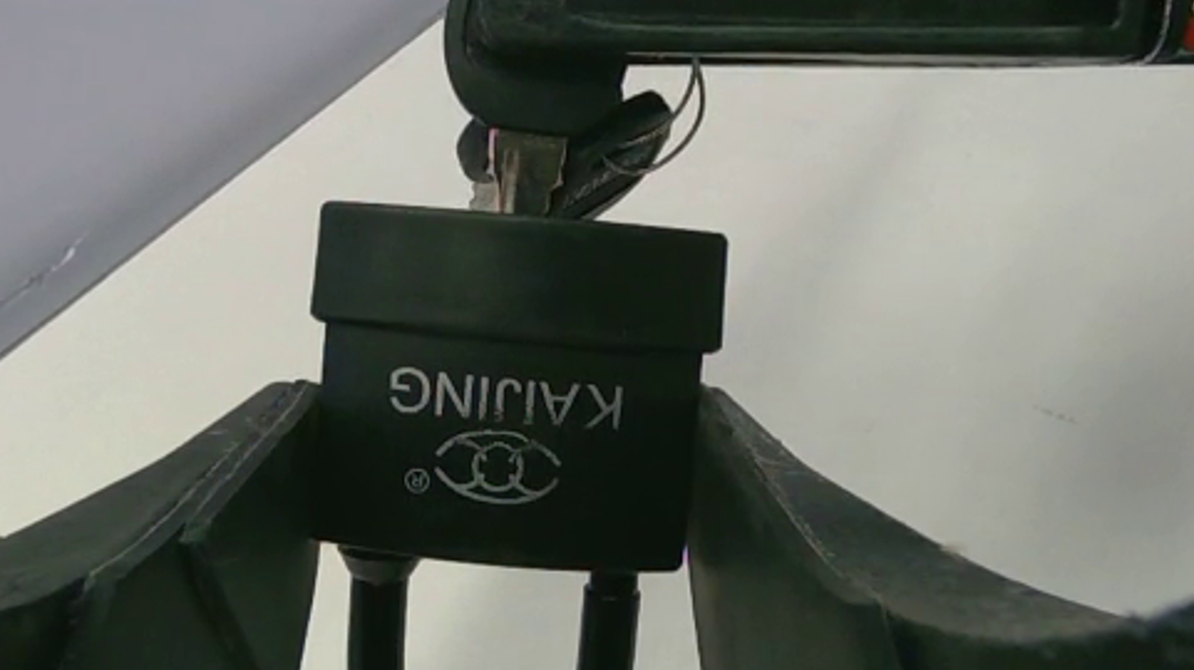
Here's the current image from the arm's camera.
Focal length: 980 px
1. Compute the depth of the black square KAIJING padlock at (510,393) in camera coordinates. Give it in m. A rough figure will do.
0.13 m
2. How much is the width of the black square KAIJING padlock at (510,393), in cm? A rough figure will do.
5 cm
